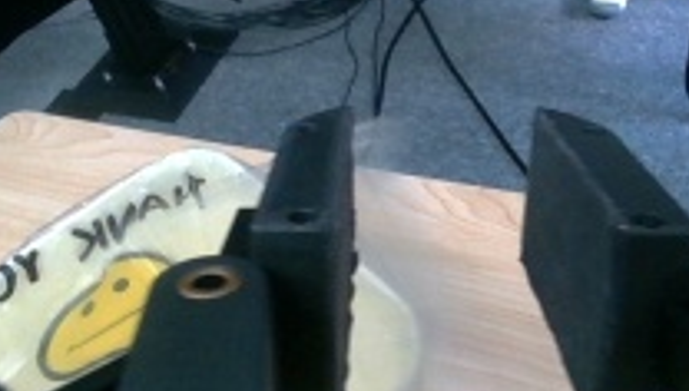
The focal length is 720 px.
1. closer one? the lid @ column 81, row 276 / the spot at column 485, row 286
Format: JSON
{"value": "lid @ column 81, row 276"}
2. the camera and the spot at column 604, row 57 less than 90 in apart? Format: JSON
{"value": true}
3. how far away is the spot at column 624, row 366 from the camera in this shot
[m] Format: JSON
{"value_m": 0.081}
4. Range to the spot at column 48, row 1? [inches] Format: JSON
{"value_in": 63.2}
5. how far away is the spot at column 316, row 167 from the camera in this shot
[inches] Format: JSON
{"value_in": 3.4}
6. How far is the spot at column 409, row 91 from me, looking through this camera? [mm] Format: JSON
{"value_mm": 1451}
